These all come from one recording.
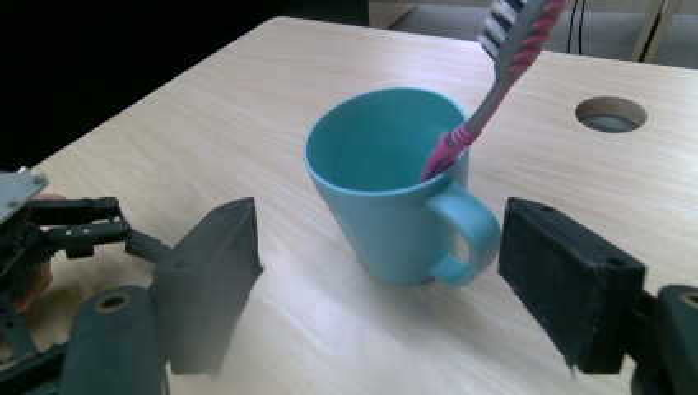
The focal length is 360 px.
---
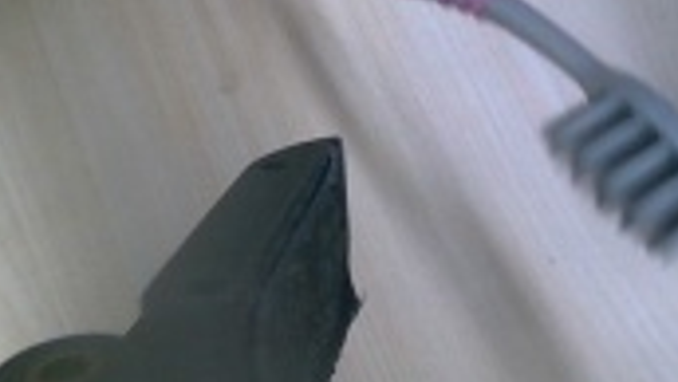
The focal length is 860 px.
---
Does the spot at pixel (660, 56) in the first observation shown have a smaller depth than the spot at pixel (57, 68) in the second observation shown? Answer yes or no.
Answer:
no
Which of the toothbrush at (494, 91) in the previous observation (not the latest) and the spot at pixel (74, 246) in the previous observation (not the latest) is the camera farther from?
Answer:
spot at pixel (74, 246) in the previous observation (not the latest)
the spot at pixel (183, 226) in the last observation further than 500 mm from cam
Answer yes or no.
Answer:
no
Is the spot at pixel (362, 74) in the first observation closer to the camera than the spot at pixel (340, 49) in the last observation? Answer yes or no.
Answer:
no
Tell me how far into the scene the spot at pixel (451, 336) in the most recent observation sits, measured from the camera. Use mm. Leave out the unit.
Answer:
221
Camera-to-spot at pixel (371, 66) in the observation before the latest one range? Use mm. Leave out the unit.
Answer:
445
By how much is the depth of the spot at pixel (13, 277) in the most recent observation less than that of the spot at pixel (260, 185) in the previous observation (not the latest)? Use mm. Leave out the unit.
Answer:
93
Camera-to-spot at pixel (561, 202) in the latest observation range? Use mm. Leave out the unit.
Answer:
223
